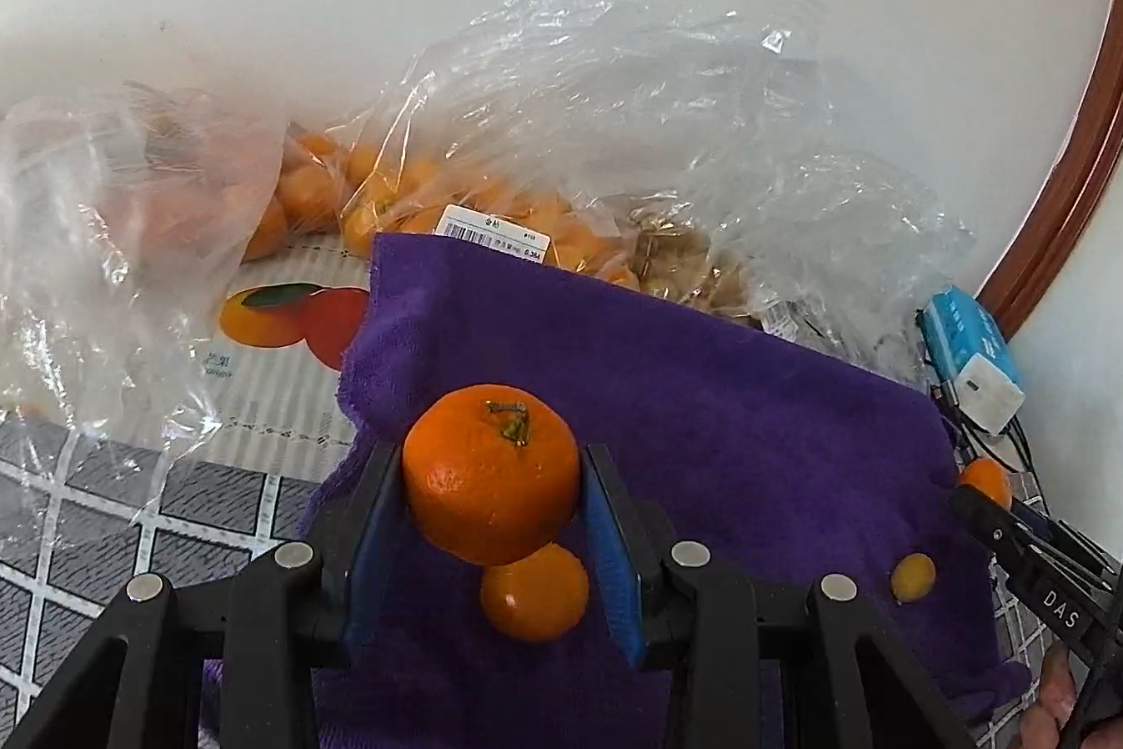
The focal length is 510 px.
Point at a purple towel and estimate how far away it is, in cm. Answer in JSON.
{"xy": [783, 456], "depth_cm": 22.9}
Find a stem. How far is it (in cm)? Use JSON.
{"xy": [514, 430], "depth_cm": 10.6}
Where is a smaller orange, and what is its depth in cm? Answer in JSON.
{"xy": [533, 600], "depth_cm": 13.7}
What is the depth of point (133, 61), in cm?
26.1
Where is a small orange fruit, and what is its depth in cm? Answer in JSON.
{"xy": [491, 475], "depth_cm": 10.0}
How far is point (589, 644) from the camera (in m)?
0.150
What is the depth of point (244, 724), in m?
0.041
